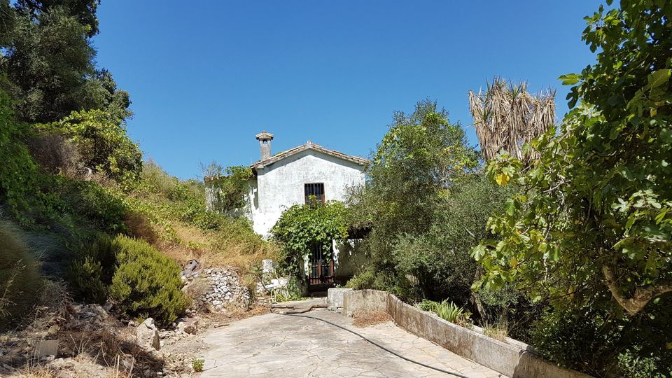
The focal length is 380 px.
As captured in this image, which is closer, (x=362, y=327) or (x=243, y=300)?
(x=362, y=327)

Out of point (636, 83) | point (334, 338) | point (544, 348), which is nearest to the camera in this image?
point (636, 83)

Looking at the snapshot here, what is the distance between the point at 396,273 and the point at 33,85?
16057 mm

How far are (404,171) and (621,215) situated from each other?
6.75m

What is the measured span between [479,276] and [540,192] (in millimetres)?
4421

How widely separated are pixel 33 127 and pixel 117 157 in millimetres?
2729

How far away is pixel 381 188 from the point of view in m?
10.2

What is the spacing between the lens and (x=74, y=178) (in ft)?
41.5

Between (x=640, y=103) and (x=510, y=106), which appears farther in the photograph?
(x=510, y=106)

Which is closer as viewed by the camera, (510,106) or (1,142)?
(1,142)

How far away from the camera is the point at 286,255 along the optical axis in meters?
15.4

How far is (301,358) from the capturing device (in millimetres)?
6812

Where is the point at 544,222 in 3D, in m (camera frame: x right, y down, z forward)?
(1.88, 0.31, 3.42)

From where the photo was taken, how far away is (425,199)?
945 centimetres

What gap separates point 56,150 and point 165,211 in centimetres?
396

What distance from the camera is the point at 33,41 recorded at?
48.0ft

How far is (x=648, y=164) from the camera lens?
2.30 meters

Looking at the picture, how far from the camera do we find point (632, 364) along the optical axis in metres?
3.72

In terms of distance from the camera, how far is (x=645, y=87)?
2227mm

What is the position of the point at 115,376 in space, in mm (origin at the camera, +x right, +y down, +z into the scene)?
(-2822, 2400, 4848)

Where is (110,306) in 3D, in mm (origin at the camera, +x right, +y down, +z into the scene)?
(-4694, 2460, 7887)

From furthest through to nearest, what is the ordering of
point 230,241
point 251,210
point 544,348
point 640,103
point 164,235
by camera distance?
point 251,210 > point 230,241 > point 164,235 > point 544,348 > point 640,103

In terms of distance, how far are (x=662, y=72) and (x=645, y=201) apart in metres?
0.74
